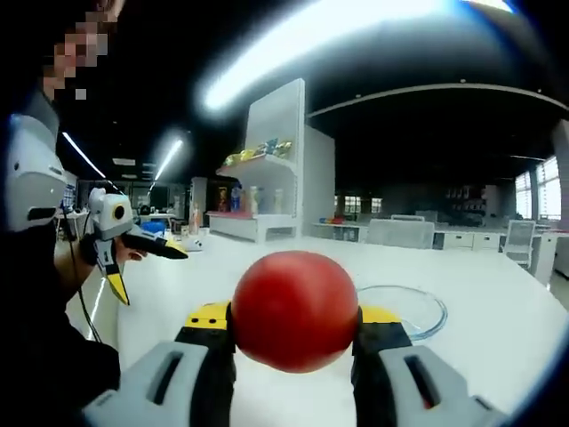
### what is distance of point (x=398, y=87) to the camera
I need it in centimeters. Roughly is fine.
211 cm.

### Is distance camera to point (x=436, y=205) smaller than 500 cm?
Yes.

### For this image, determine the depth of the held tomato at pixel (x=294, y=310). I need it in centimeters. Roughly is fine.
7 cm.

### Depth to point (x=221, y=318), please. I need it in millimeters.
77 mm.

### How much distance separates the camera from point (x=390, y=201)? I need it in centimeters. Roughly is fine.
335 cm.

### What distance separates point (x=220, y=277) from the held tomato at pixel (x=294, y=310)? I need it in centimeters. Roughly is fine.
50 cm.

